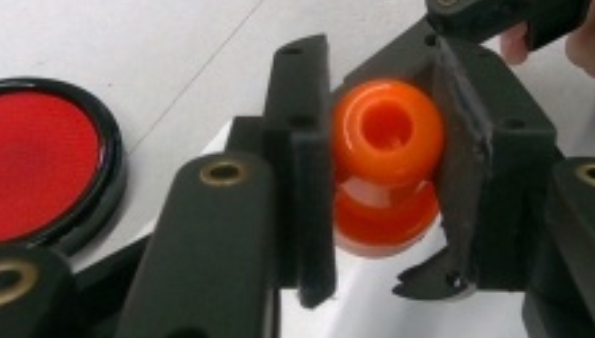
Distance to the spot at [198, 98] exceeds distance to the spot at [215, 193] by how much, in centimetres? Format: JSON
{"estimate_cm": 14.4}
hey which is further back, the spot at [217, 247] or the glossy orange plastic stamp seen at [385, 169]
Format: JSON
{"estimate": "glossy orange plastic stamp seen at [385, 169]"}
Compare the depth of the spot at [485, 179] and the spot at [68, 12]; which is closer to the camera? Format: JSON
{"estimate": "spot at [485, 179]"}
